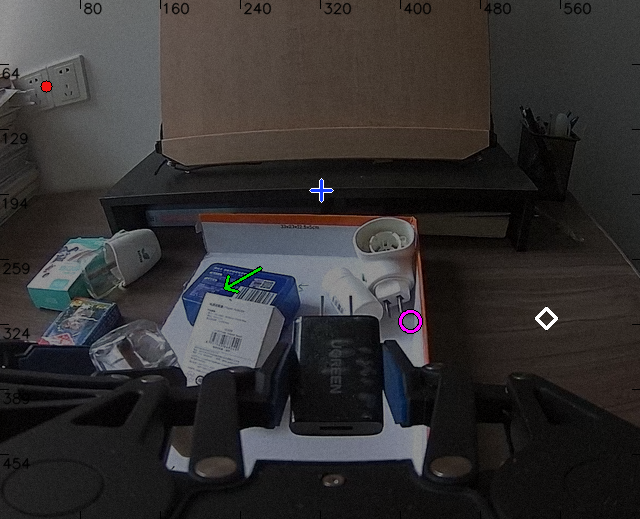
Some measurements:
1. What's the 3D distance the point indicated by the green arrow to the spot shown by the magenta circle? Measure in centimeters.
16.1 centimeters.
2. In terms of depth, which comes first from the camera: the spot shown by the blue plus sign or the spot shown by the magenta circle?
The spot shown by the magenta circle.
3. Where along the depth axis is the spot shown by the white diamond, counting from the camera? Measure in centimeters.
32.8 centimeters.
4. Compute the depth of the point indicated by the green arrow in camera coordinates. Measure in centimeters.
34.1 centimeters.
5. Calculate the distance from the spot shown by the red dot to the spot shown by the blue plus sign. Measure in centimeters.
58.4 centimeters.
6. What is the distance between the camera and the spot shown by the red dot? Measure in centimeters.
56.2 centimeters.
